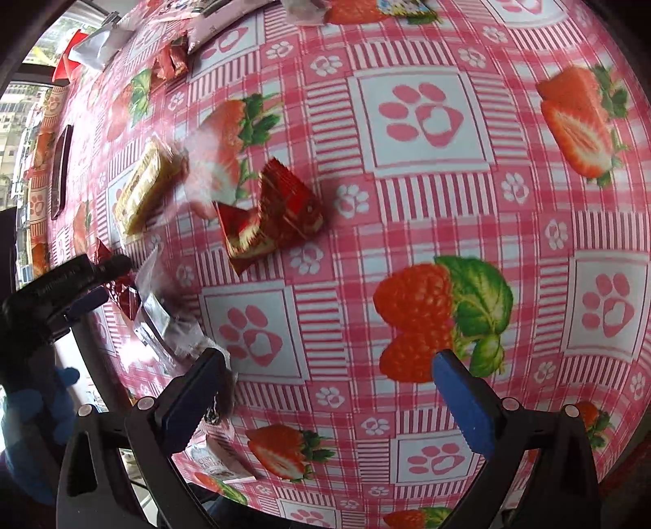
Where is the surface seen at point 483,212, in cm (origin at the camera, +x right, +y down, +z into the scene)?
(7.8, -3.3, 10.6)

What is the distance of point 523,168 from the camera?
94mm

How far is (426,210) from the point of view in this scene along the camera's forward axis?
11.3 cm

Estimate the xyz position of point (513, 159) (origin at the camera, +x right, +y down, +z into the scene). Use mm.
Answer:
(98, -62, 95)

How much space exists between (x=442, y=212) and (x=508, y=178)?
0.145 ft

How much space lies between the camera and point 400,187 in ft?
0.373

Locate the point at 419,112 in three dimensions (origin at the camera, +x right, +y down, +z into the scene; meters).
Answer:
(0.047, -0.085, 0.103)

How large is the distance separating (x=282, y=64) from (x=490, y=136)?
12.8cm

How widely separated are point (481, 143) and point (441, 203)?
0.138ft

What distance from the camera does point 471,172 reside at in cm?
10.3

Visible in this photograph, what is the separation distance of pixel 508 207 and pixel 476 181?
2.2 centimetres

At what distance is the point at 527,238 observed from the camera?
101 mm

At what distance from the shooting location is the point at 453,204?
0.109m

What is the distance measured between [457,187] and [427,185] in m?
0.016

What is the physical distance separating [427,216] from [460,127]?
0.174ft

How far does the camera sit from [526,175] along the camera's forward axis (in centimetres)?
9.4

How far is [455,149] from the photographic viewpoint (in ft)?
0.338

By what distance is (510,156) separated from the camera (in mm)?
95
